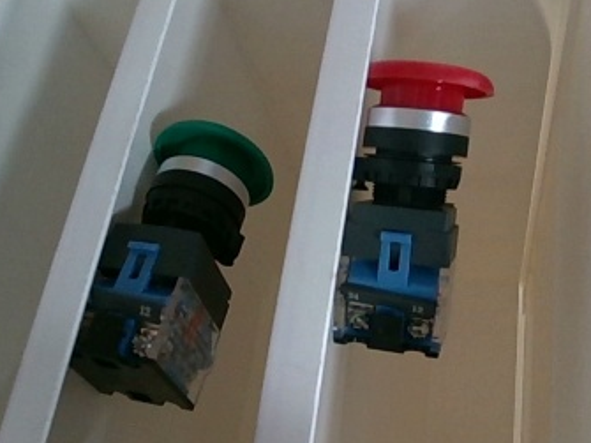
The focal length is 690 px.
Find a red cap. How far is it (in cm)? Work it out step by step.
Position in the image: (422, 85)
Endpoints: (367, 79), (493, 93)
Size in the image = √((493 - 367)² + (93 - 79)²) = 127 px
Actual size ≈ 3.4 cm
Distance from the camera = focal length · actual size / size in the image = 690 · 3.4 / 127 = 18.5 cm
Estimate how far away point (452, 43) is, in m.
0.244
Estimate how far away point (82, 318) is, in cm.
17.1
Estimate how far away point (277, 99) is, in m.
0.278
